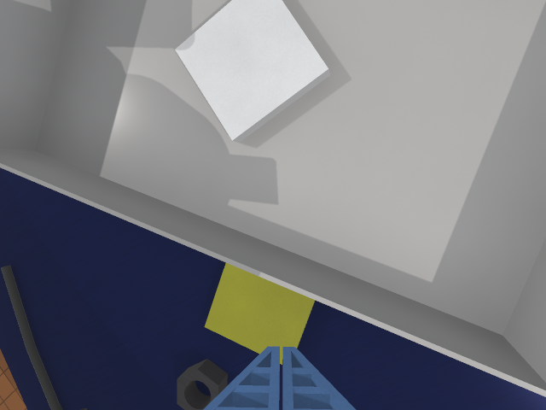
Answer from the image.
[request] Measure the surface at (65, 111) to the bin located at (329, 178), straight line. Reply in plain English.
[reply] Straight line: 174 millimetres.
[request] What's the distance from my viewpoint to the tile located at (258, 312)? Reply in plain English.
[reply] Depth: 196 millimetres.
[request] Is the surface at (464, 49) or the nut located at (192, 392) the nearer one? Reply in plain English.
[reply] The surface at (464, 49) is nearer.
[request] Guess how far the bin located at (329, 178) is from the lens. Reply in plain English.
[reply] Looks like 189 millimetres.
[request] Give an estimate of the distance between the tile located at (258, 312) and the nut located at (192, 392). Reply in plain English.
[reply] Somewhere around 68 millimetres.
[request] The surface at (332, 158) is how far from the camera? Reply in plain English.
[reply] Its depth is about 189 millimetres.
[request] How far is the surface at (187, 153) from me, looking through this camera? Reply in plain English.
[reply] Approximately 210 millimetres.
[request] Estimate the camera's range to the surface at (143, 52). Reply in plain English.
[reply] About 214 millimetres.
